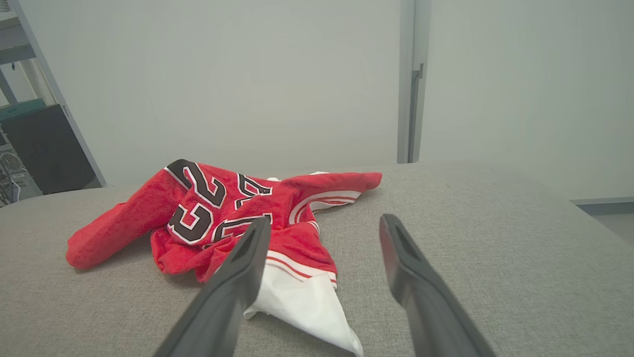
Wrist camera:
Which one is less deep in the scene, pixel (23, 153) or pixel (218, 116)?
Options: pixel (23, 153) | pixel (218, 116)
pixel (218, 116)
Between pixel (443, 312) and pixel (254, 109), what's closest to the camera?
Options: pixel (443, 312) | pixel (254, 109)
pixel (443, 312)
depth check: pixel (614, 244) vs pixel (235, 161), which is farther
Options: pixel (614, 244) | pixel (235, 161)
pixel (235, 161)
depth from camera for pixel (118, 329)
Options: 339 mm | 225 mm
225 mm
Pixel (614, 244) from pixel (254, 109), distance?
Options: 412 mm | 752 mm
752 mm
